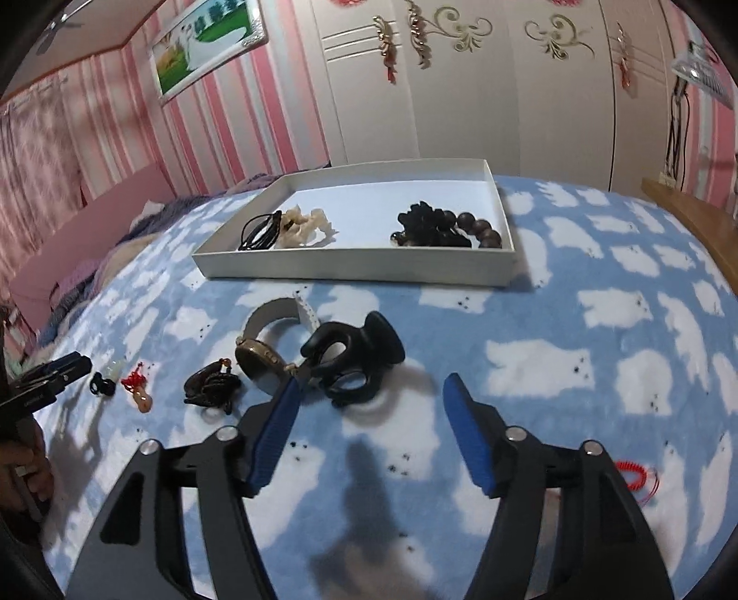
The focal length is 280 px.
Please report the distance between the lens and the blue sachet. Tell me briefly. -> I'd need a view that shows the blue sachet, and this one doesn't.
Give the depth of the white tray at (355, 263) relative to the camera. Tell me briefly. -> The depth of the white tray at (355, 263) is 22.6 centimetres.
